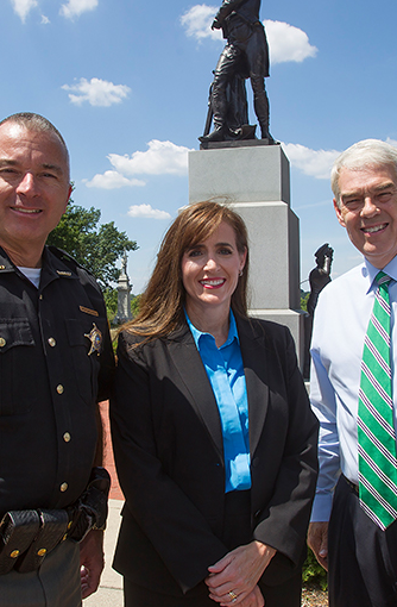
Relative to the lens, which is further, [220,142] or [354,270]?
[220,142]

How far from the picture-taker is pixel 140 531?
1.91m

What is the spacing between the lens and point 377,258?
2090 millimetres

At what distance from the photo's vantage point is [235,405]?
1968 millimetres

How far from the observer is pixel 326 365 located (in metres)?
2.21

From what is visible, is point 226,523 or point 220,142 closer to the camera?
point 226,523

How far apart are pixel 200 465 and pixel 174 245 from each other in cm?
90

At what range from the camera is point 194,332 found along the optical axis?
2.10 m

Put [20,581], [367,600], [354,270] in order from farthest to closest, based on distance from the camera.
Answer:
[354,270] → [367,600] → [20,581]

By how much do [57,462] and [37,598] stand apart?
420 mm

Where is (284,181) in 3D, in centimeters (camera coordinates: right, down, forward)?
(133, -188, 777)

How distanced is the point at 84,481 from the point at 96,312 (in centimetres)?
64

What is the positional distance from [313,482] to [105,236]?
2461 inches

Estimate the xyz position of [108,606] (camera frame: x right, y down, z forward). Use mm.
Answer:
(-559, 1885, 3204)

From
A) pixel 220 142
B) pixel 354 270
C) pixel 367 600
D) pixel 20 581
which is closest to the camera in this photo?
pixel 20 581

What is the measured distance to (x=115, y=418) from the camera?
197cm

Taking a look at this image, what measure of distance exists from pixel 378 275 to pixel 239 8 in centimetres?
712

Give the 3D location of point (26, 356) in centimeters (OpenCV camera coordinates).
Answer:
(-56, 17, 165)

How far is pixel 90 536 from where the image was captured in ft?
6.74

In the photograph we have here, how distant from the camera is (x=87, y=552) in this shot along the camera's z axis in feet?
6.71

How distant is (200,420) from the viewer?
1880mm

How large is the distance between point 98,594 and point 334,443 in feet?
6.75

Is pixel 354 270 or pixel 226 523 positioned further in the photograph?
pixel 354 270
